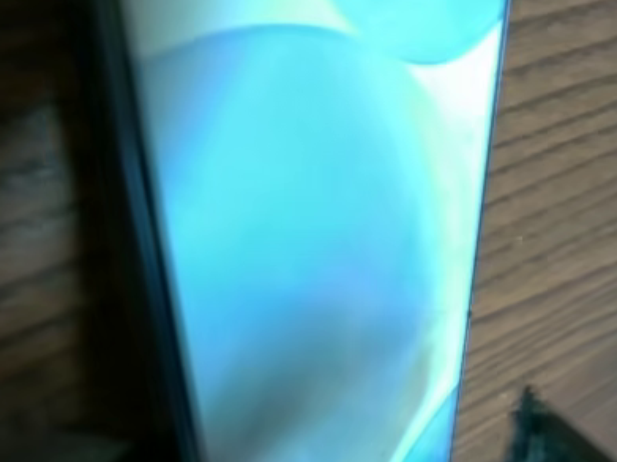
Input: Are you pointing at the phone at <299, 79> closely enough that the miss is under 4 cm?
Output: Nope.
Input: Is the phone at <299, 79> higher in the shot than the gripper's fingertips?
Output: Yep.
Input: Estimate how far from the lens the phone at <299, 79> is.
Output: 7.3 cm.
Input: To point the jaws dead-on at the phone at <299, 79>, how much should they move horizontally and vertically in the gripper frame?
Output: Left by 0.6 cm / up by 6.2 cm.
